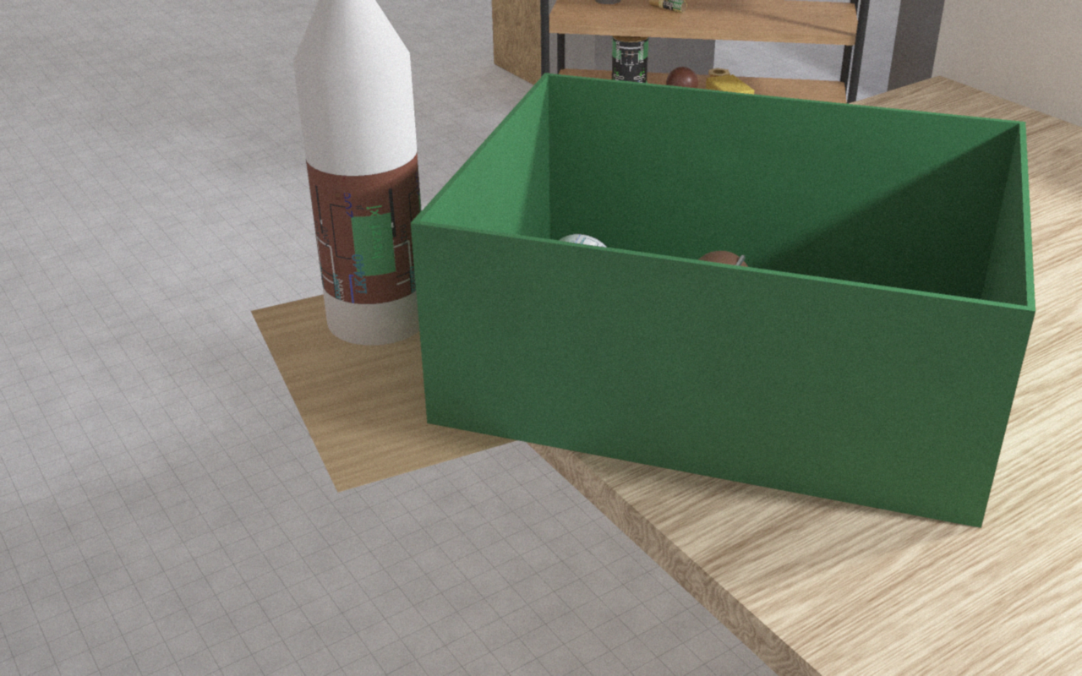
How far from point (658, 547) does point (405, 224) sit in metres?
0.333

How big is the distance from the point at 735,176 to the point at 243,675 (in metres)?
0.899

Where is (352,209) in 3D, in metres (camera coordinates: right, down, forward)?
(-0.147, -0.100, 0.920)

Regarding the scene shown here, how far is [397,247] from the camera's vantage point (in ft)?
3.112

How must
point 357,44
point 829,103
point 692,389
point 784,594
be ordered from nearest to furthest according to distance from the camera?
point 784,594, point 692,389, point 357,44, point 829,103

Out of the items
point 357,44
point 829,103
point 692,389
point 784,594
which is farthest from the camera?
point 829,103

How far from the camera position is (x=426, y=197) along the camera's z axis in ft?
8.566

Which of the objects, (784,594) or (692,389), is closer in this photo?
(784,594)

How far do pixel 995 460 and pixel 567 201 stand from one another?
1.569ft

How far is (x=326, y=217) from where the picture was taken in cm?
93.4

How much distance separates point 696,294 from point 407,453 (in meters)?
0.249

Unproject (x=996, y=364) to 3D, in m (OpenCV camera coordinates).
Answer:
(0.279, 0.016, 0.724)

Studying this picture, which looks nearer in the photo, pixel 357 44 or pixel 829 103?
pixel 357 44

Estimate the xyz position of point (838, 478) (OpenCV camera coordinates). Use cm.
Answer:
(20.2, 9.6, 80.5)

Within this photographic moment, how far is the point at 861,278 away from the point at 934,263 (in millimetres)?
63

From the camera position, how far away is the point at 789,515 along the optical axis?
0.804 metres

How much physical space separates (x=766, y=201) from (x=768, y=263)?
0.061 m

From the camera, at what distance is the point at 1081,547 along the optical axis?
2.540 ft

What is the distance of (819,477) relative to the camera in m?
0.810

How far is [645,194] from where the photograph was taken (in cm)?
107.1

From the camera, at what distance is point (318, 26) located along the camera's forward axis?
2.840 feet

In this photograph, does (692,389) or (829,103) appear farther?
(829,103)

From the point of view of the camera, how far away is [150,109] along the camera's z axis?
3066mm
